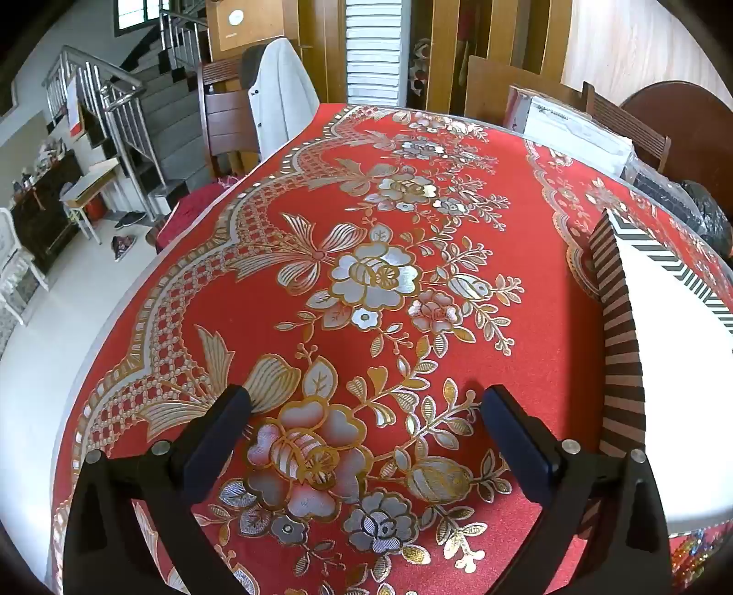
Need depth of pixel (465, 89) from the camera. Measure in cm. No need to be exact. 66 centimeters
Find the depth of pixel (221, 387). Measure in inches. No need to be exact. 5 inches
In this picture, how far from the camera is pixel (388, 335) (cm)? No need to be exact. 13 centimeters
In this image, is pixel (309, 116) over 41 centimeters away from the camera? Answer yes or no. Yes
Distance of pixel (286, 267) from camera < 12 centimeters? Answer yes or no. No
